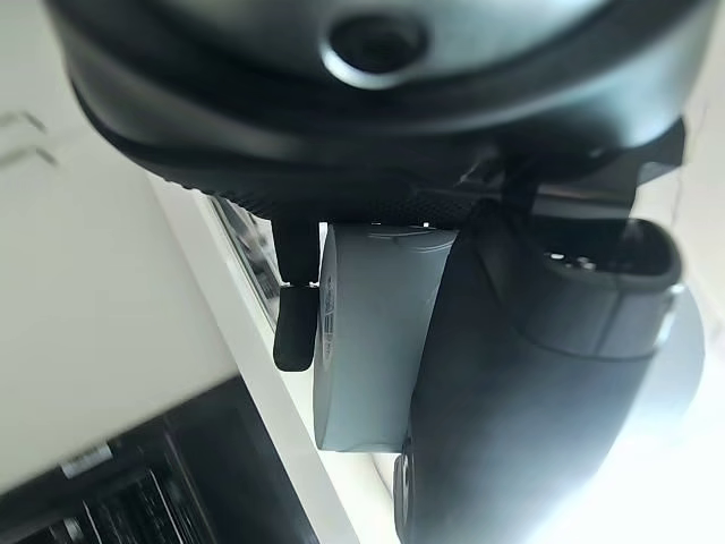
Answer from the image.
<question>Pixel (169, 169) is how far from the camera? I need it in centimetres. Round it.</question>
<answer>In camera coordinates, pixel (169, 169) has a depth of 6 cm.</answer>
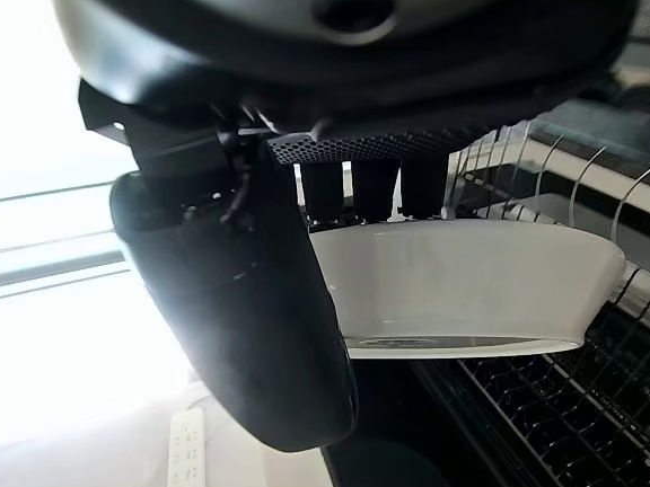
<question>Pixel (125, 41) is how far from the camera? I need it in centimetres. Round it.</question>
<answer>In camera coordinates, pixel (125, 41) has a depth of 4 cm.</answer>
